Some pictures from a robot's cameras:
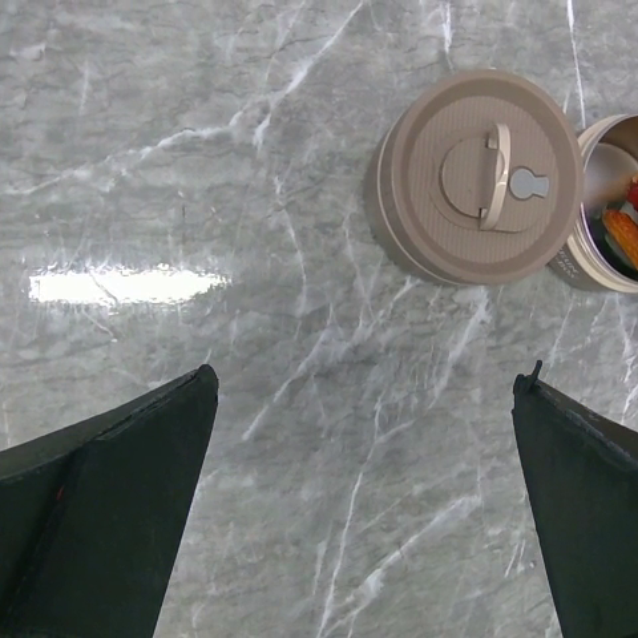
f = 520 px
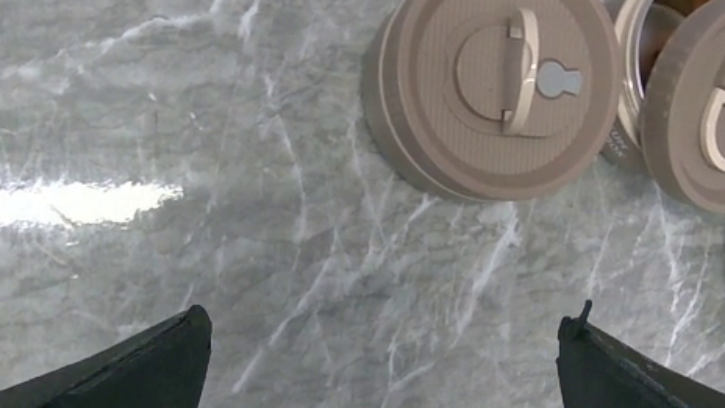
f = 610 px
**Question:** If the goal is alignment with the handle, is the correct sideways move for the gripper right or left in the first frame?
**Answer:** Right.

